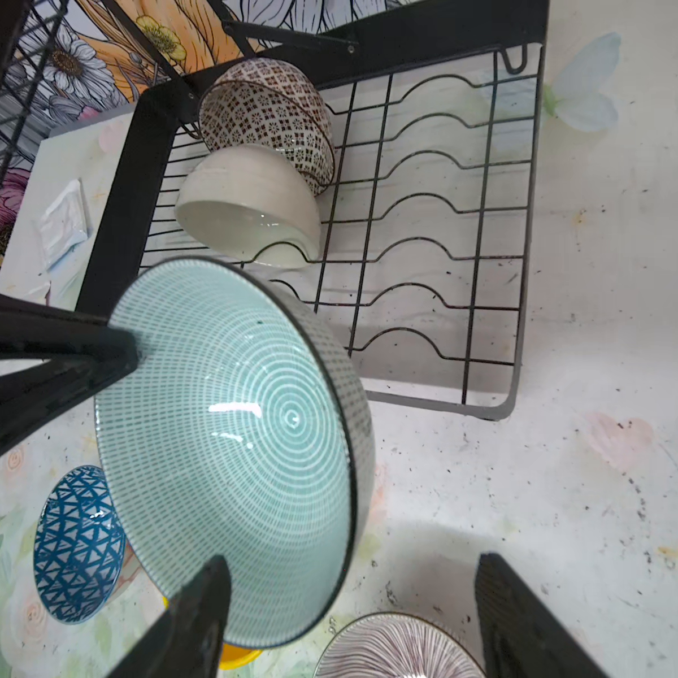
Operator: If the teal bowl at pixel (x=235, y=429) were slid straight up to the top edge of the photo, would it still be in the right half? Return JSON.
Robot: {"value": "no"}
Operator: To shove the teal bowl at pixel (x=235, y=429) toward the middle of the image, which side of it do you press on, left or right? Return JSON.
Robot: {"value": "left"}
